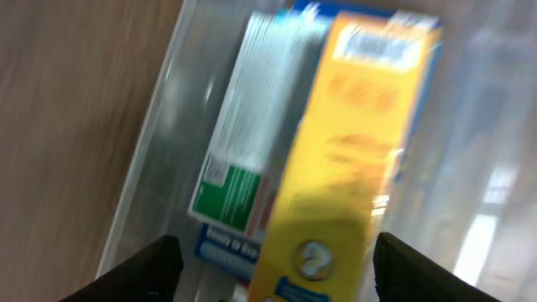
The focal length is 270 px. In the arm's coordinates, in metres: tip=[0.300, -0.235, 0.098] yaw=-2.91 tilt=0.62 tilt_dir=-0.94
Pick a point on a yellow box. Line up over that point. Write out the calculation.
Yellow box: pixel (336, 168)
Going straight down, the gripper lands at: (281, 236)
Error right in the image: about 0.023 m
Error up in the image: about 0.028 m
Image right, in the arm's axes = (cos(yaw), sin(yaw)) = (cos(-2.91), sin(-2.91)) = (-0.973, -0.230)
Image up, in the arm's axes = (-sin(yaw), cos(yaw)) = (0.230, -0.973)
Move = error right * image right + error up * image up = 0.023 * (-0.973, -0.230) + 0.028 * (0.230, -0.973) = (-0.016, -0.033) m
Target = tip + move = (0.300, -0.235) + (-0.016, -0.033) = (0.284, -0.268) m
Distance to move = sqrt((-0.016)^2 + (-0.033)^2) = 0.037 m
Lined up before the move (within 0.02 m)? 0.037 >= 0.02, so no
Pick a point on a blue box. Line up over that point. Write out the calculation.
Blue box: pixel (219, 242)
Going straight down, the gripper lands at: (281, 236)
Error right in the image: about -0.055 m
Error up in the image: about -0.018 m
Image right, in the arm's axes = (cos(yaw), sin(yaw)) = (cos(-2.91), sin(-2.91)) = (-0.973, -0.230)
Image up, in the arm's axes = (-sin(yaw), cos(yaw)) = (0.230, -0.973)
Move = error right * image right + error up * image up = -0.055 * (-0.973, -0.230) + (-0.018) * (0.230, -0.973) = (0.049, 0.030) m
Target = tip + move = (0.300, -0.235) + (0.049, 0.030) = (0.349, -0.205) m
Distance to move = sqrt(0.049^2 + 0.030^2) = 0.057 m
Lined up before the move (within 0.02 m)? 0.057 >= 0.02, so no
